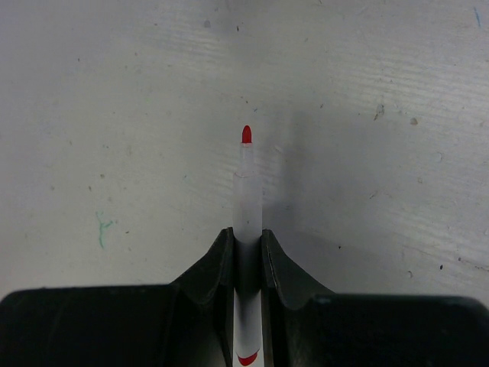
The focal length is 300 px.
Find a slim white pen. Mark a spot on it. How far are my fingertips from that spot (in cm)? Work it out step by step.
Where the fingertips would meet: at (247, 224), depth: about 14.9 cm
Slim white pen: at (247, 180), depth: about 12.8 cm
Forward = object depth - fingertip depth = 12.8 - 14.9 = -2.1 cm
Right of the fingertips: about 0.0 cm
Down from the fingertips: about -2.1 cm
Straight-line distance = sqrt(forward^2 + right^2 + down^2) = sqrt((-2.1)^2 + 0.0^2 + (-2.1)^2) = 3.0 cm
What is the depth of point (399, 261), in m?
0.144
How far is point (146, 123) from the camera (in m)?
0.179
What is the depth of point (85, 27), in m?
0.180
